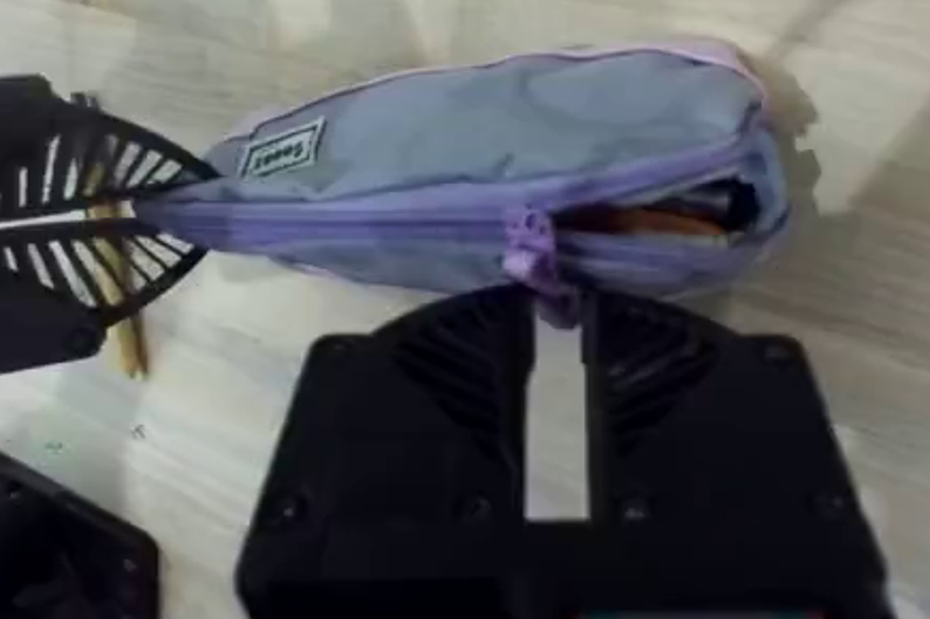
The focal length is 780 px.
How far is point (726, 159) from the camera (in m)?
0.21
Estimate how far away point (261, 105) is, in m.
0.34
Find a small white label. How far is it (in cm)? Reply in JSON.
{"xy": [286, 150], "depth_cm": 26.8}
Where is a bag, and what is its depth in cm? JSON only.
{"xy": [566, 169], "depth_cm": 21.0}
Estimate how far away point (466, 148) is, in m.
0.22
